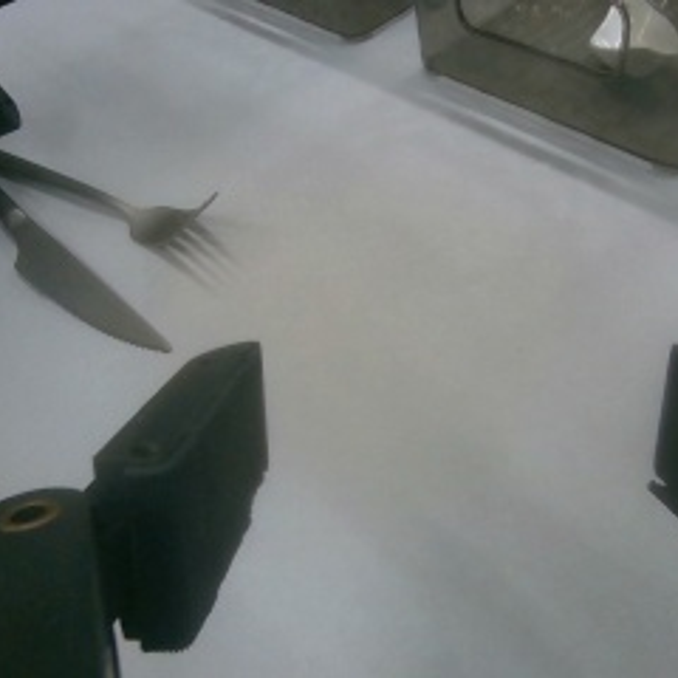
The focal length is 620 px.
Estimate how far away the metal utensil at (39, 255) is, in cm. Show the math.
Real size ≈ 2.1 cm
Endpoints: (21, 275), (53, 240)
Apparent size = √((53 − 21)² + (275 − 240)²) = 47 px
Depth = focal length × real size / apparent size = 620 × 2.1 / 47 = 27.7 cm
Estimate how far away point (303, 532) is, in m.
0.18
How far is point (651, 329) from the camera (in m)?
0.20
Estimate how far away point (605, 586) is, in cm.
15.8
